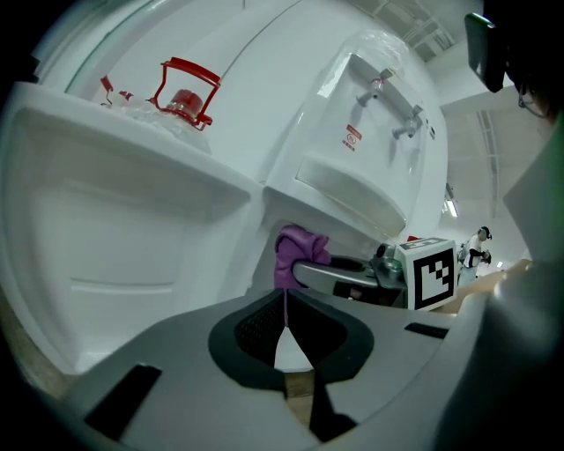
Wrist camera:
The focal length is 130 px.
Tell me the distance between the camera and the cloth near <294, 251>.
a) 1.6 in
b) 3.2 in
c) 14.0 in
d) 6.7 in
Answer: d
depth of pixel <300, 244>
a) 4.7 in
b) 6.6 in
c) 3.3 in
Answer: b
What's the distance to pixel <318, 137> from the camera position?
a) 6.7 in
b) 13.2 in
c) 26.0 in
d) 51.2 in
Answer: a
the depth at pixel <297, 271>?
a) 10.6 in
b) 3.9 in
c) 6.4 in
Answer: c
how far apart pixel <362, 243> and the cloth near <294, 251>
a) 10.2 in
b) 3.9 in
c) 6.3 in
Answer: c
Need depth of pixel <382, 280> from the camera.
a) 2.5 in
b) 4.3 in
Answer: b
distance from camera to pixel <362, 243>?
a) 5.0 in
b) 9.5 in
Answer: b
